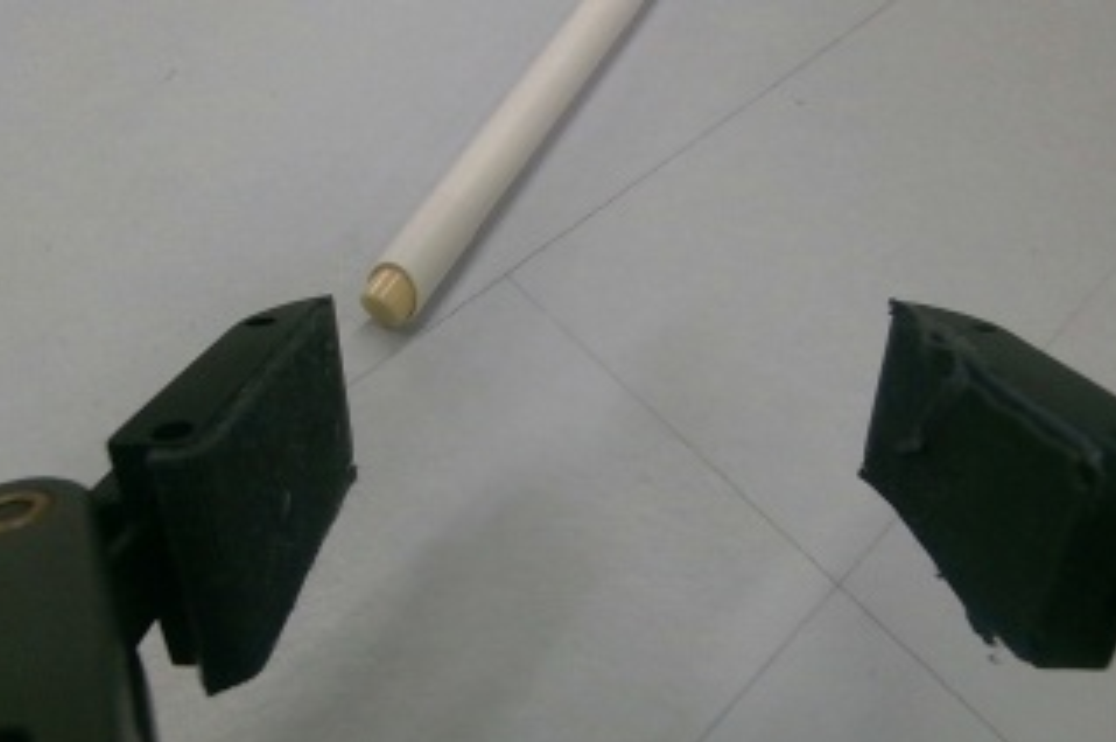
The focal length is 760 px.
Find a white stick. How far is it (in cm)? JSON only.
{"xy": [414, 267], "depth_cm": 15.3}
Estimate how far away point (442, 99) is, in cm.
18.7
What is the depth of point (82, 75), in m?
0.184
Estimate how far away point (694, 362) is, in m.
0.158
